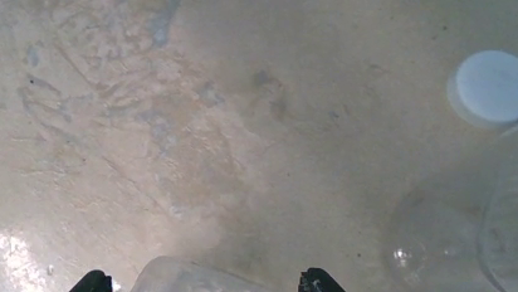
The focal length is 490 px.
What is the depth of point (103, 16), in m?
0.293
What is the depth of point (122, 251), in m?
0.252
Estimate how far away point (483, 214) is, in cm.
24.0
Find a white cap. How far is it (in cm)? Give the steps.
Position in the image: (493, 89)
Edge pixels: (492, 50), (492, 127)
Apparent size = 127 − 50 = 77 px
True size ≈ 4.0 cm
Distance from the camera = focal length × true size / apparent size = 490 × 4.0 / 77 = 25.5 cm
